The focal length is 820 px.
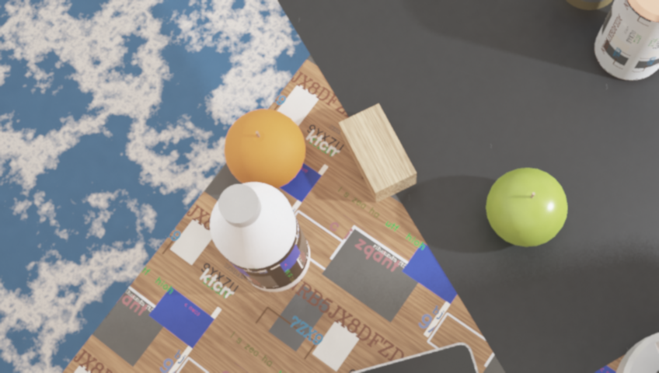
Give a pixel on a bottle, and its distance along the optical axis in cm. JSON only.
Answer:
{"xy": [260, 236], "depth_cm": 62.7}

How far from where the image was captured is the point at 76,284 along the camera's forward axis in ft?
4.670

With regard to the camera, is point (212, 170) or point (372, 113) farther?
point (212, 170)

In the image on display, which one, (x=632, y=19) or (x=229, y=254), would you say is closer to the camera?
(x=229, y=254)

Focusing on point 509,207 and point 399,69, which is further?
point 399,69

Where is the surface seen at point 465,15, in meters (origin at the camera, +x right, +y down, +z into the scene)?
(0.139, -0.173, 0.833)

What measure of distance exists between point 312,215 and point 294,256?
0.096 meters

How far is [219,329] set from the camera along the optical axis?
759 millimetres

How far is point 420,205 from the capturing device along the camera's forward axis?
77.8cm

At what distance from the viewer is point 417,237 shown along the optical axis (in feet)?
2.525

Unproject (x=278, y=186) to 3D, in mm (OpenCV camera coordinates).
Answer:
(-47, 0, 764)

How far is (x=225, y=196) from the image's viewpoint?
1.983ft

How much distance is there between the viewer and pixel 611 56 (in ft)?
2.532

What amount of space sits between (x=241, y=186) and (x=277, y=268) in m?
0.104

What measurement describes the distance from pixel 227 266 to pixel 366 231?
13.6 centimetres

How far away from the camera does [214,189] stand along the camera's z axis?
2.626ft

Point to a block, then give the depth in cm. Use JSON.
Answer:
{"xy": [378, 152], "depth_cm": 76.3}

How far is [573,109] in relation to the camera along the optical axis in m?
0.793

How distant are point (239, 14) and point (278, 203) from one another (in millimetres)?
981
